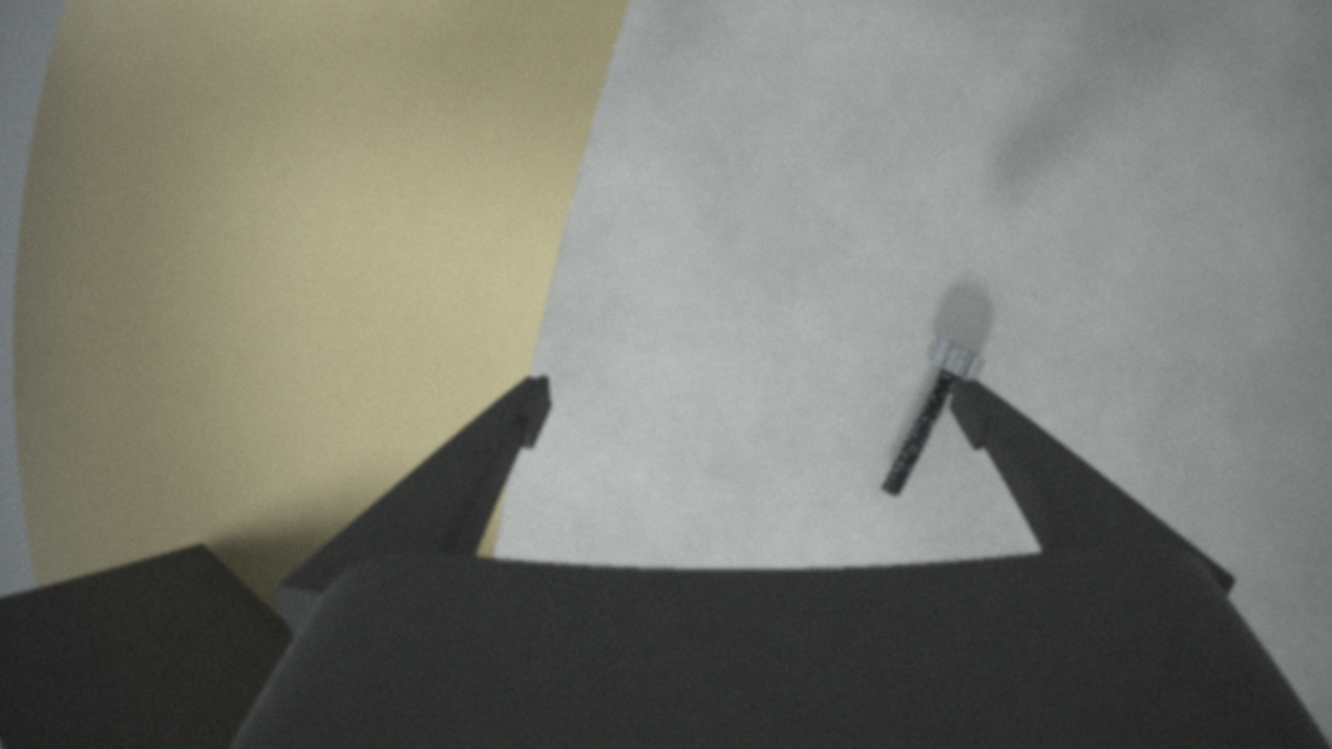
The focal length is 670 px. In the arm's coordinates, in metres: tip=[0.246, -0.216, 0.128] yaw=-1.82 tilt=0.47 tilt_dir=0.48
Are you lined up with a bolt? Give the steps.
Bolt: pixel (926, 418)
Spot straight below the gripper: (807, 367)
Gap right in the image ≈ 0.042 m
Gap up in the image ≈ -0.015 m
Image right, in the arm's axes = (cos(yaw), sin(yaw)) = (cos(-1.82), sin(-1.82)) = (-0.247, -0.969)
Image up, in the arm's axes = (-sin(yaw), cos(yaw)) = (0.969, -0.247)
Move = gap right × image right + gap up × image up = 0.042 × (-0.247, -0.969) + (-0.015) × (0.969, -0.247) = (-0.025, -0.037) m
Goal = tip + move = (0.246, -0.216) + (-0.025, -0.037) = (0.221, -0.253) m
Distance to move = √((-0.025)² + (-0.037)²) = 0.045 m
Lined up (within 0.02 m)? 0.045 ≥ 0.02, so no
